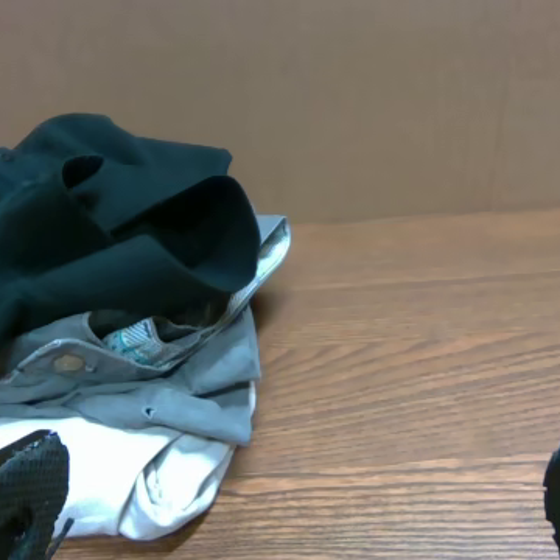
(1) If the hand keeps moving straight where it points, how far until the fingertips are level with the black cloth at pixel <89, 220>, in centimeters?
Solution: 19.7
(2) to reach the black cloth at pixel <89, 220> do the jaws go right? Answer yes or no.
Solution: no
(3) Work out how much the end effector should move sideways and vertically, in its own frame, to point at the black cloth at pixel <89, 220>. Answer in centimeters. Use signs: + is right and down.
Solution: [-12.4, 2.1]
